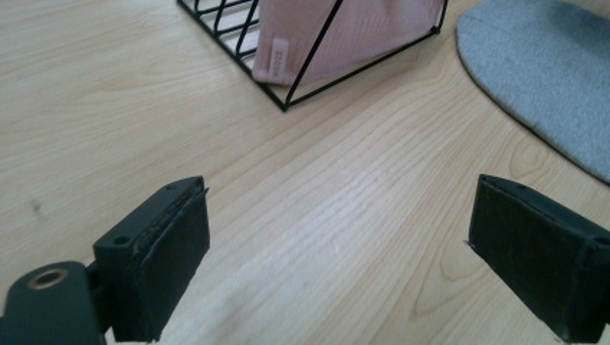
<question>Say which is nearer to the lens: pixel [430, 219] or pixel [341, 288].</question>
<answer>pixel [341, 288]</answer>
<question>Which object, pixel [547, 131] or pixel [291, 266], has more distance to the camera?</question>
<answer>pixel [547, 131]</answer>
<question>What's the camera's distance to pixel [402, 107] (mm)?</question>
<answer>240 millimetres</answer>
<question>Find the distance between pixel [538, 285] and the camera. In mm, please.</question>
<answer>72 millimetres</answer>
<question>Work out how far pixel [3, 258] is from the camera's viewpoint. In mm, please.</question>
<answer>148 millimetres</answer>
